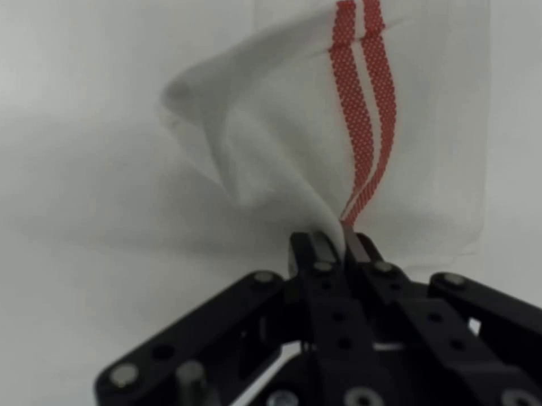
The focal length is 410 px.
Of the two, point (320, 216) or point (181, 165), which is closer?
point (320, 216)

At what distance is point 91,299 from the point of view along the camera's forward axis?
0.238 m

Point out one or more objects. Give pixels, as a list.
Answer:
- thin white woven cloth (431, 124)

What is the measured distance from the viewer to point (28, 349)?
236 millimetres

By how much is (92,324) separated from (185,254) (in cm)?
6.9

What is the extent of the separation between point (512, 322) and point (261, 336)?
0.217 feet

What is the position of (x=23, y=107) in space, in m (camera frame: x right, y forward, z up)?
(-0.126, 0.205, 0.048)

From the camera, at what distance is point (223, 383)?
98 mm

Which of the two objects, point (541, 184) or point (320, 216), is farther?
point (541, 184)

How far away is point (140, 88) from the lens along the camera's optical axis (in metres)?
0.216

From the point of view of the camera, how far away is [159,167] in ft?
0.746

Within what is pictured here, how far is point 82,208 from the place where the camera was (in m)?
0.222

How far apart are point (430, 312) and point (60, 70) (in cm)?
20.1

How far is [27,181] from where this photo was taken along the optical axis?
213 mm

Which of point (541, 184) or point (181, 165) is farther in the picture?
point (541, 184)

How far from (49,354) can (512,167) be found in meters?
0.315

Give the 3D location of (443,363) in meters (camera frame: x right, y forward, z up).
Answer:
(0.035, 0.087, -0.033)

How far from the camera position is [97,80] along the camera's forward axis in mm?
211
